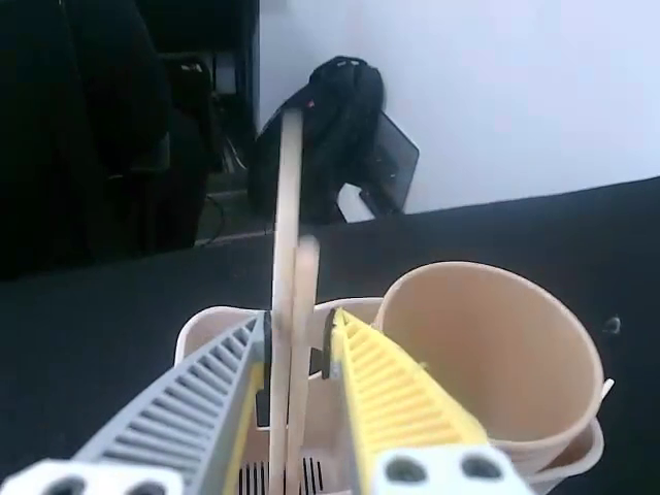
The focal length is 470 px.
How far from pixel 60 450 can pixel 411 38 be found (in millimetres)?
1021

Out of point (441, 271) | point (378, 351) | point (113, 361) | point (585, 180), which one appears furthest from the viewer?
point (585, 180)

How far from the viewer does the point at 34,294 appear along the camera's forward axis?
0.388 metres

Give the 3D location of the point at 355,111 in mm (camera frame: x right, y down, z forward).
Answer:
(96, -332, 1206)

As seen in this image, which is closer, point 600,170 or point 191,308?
point 191,308

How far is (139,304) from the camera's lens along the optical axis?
0.387 metres

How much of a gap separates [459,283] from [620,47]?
0.668 meters

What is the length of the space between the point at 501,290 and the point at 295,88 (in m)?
1.391

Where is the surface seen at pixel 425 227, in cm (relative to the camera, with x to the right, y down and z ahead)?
(11.0, -1.4, 47.9)

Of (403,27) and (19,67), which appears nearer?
(19,67)

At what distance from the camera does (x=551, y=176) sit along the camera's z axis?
80.1 centimetres

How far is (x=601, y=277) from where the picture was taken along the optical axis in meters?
0.443

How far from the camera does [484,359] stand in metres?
0.207

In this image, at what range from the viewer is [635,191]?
545 mm

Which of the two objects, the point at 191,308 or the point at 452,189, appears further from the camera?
the point at 452,189

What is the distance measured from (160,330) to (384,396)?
31.3 cm

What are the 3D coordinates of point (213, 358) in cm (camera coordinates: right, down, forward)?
(-2.3, 2.6, 10.3)

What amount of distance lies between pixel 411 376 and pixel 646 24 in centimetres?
75.7

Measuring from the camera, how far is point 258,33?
4.413 feet

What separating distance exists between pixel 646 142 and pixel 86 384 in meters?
0.746

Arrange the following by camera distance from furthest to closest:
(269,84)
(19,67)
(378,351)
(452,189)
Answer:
1. (269,84)
2. (452,189)
3. (19,67)
4. (378,351)

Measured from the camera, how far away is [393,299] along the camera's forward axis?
0.187m

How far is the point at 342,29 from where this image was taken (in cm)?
127.3
